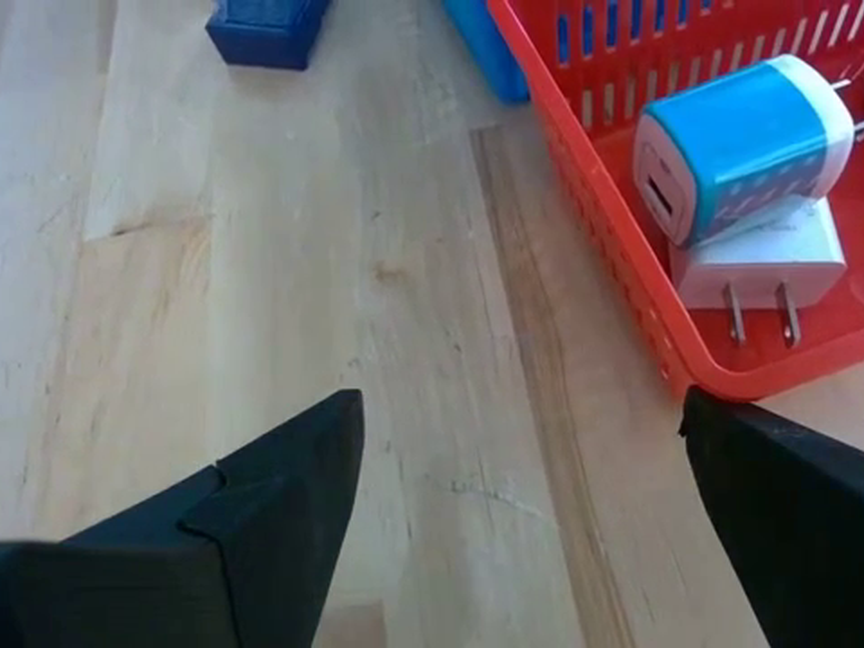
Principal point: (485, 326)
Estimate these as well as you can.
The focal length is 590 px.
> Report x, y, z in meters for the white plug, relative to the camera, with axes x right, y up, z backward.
(0.065, 0.013, -0.135)
